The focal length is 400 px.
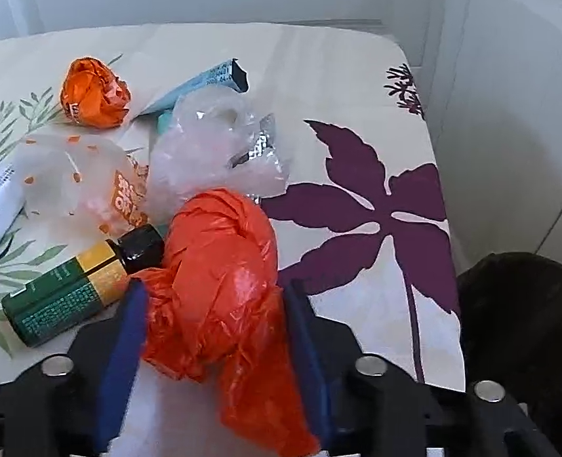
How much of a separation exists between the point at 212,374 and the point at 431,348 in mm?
81

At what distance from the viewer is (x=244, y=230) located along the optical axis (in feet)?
0.43

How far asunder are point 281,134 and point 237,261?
12.6 cm

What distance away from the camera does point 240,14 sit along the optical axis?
581 mm

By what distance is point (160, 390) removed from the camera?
132 mm

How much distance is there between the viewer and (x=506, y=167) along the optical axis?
567 millimetres

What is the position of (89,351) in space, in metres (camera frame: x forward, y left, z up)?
(0.081, 0.042, -0.029)

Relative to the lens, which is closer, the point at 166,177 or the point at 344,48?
the point at 166,177

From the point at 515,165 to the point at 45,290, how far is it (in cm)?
62.2

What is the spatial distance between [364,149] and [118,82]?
0.496ft

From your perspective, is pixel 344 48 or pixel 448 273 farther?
pixel 344 48

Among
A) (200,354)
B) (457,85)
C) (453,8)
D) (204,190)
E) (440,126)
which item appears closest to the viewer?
(200,354)

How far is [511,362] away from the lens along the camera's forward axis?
1.423 ft

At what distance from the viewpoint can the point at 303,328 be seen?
0.10 m

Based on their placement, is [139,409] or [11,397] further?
[139,409]

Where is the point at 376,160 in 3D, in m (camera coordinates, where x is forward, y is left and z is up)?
(0.215, -0.053, 0.036)

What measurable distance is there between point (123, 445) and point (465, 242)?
0.73m

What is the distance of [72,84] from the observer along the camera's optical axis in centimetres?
21.5

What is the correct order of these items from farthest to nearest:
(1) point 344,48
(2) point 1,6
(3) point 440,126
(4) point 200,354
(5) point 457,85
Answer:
(3) point 440,126 → (5) point 457,85 → (2) point 1,6 → (1) point 344,48 → (4) point 200,354

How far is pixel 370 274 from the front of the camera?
16.5 cm

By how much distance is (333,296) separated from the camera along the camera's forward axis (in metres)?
0.16

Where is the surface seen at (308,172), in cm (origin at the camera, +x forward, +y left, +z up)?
(20.7, -1.4, 2.9)

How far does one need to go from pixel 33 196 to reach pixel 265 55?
0.21 meters
